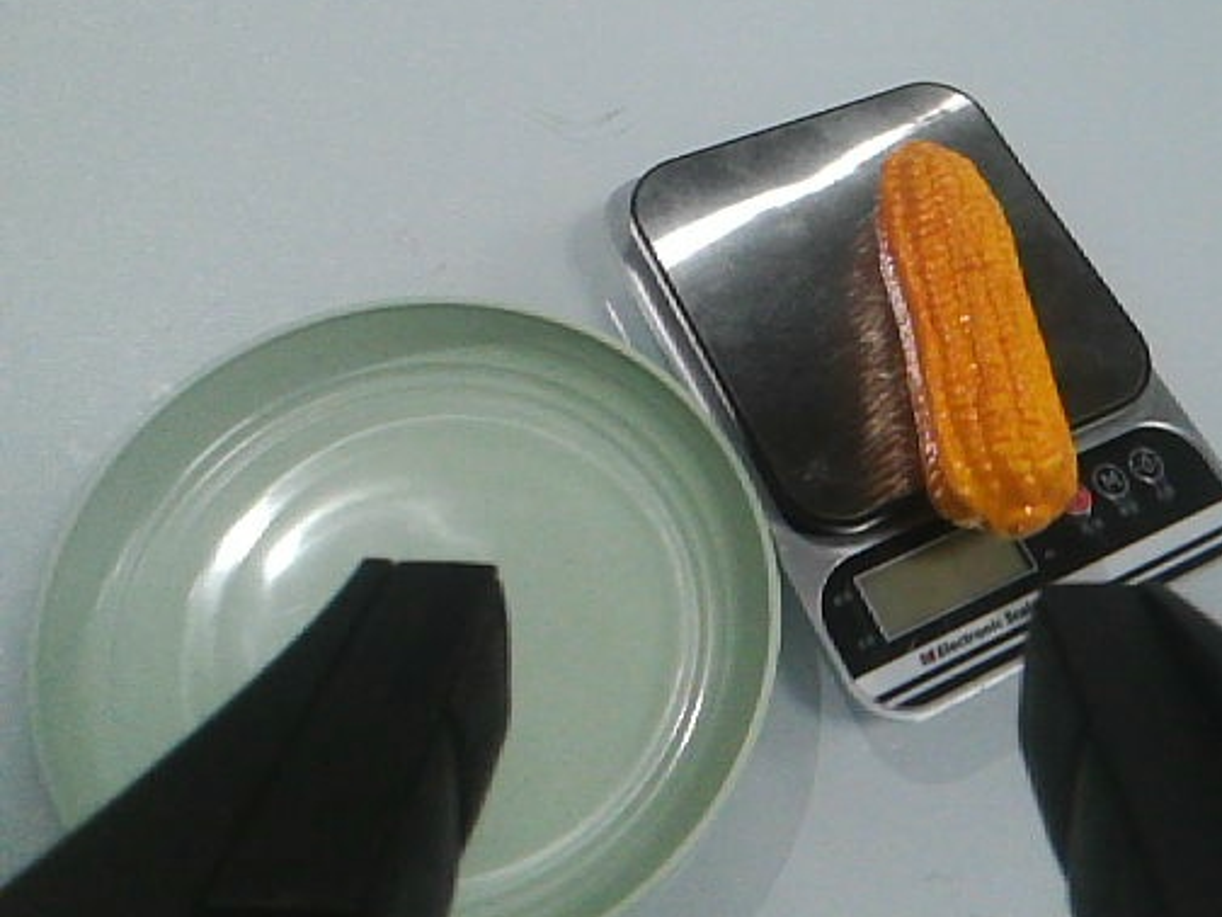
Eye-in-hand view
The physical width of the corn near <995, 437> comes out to 3.8 centimetres.
